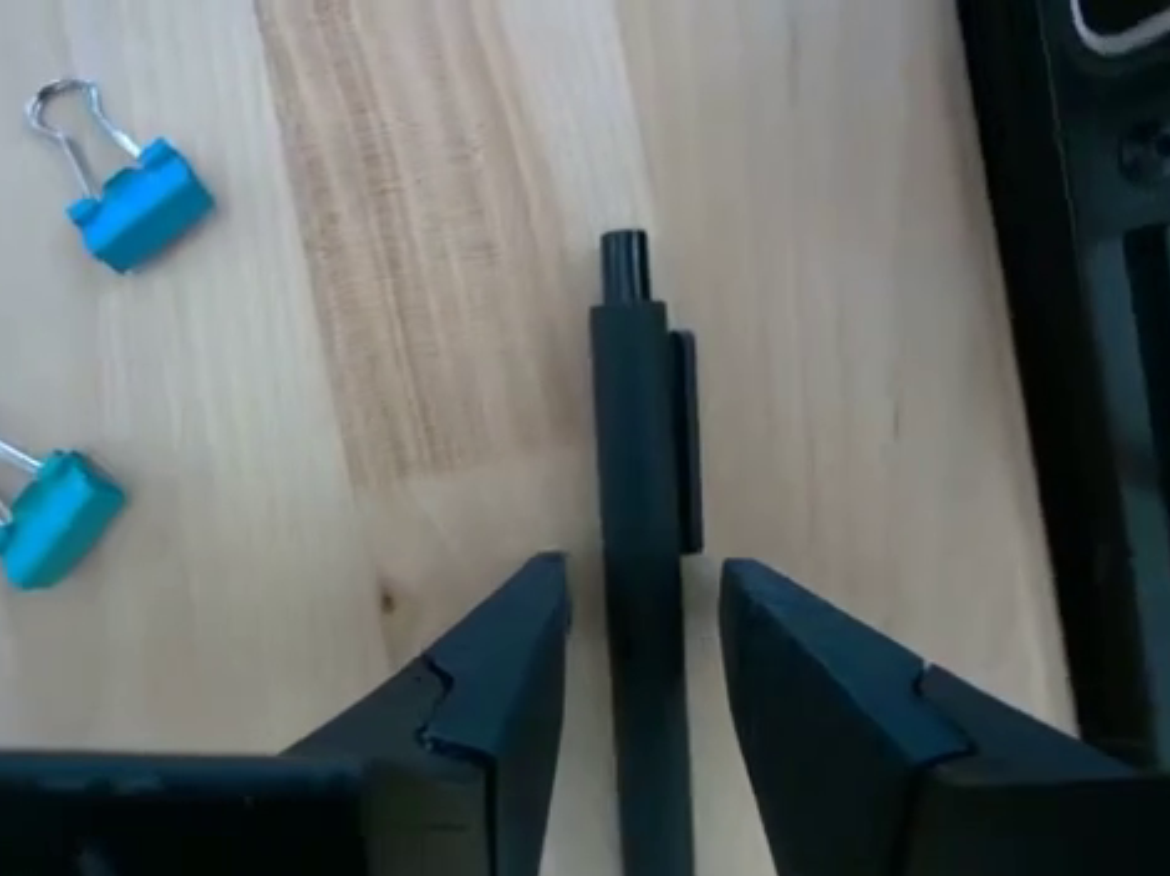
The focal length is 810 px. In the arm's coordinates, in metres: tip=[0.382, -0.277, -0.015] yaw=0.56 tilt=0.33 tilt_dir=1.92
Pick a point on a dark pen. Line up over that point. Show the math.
Dark pen: at (638, 424)
Spot straight below the gripper: (621, 596)
Error right in the picture: about -0.001 m
Error up in the picture: about 0.023 m
Picture right, in the arm's axes = (cos(yaw), sin(yaw)) = (cos(0.56), sin(0.56)) = (0.847, 0.531)
Picture up, in the arm's axes = (-sin(yaw), cos(yaw)) = (-0.531, 0.847)
Move = error right * picture right + error up * picture up = -0.001 * (0.847, 0.531) + 0.023 * (-0.531, 0.847) = (-0.013, 0.019) m
Target = tip + move = (0.382, -0.277) + (-0.013, 0.019) = (0.369, -0.258) m
Length of the move = sqrt((-0.013)^2 + 0.019^2) = 0.023 m
Lined up to begin with (within 0.02 m)? 0.023 >= 0.02, so no
